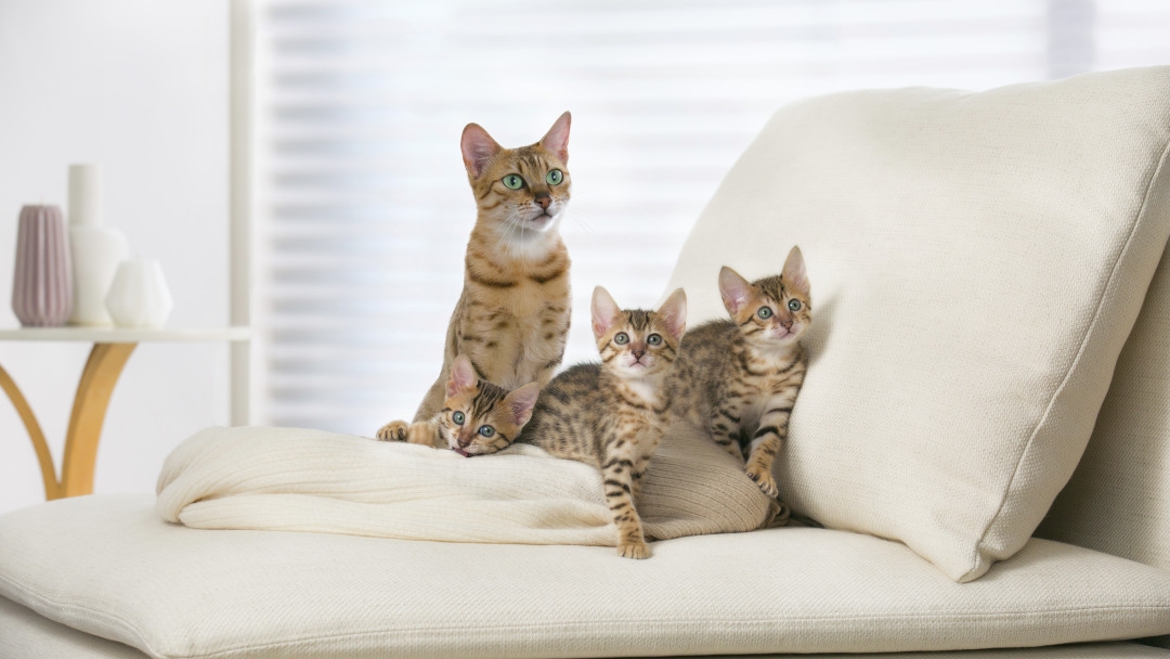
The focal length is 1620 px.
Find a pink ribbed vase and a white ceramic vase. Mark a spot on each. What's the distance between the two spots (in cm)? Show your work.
Pink ribbed vase: at (42, 268), depth ≈ 245.1 cm
White ceramic vase: at (91, 247), depth ≈ 254.1 cm
Offset in the image plane ≈ 5.9 cm
Depth offset = 254.1 - 245.1 = 9.0 cm
Total distance = sqrt(offset in the image plane^2 + depth offset^2) = sqrt(5.9^2 + 9.0^2) = 10.8 cm
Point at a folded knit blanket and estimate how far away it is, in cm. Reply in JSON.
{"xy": [442, 489], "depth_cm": 166.9}
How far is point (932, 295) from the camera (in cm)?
164.9
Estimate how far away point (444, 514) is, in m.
1.641
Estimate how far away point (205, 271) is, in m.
3.107
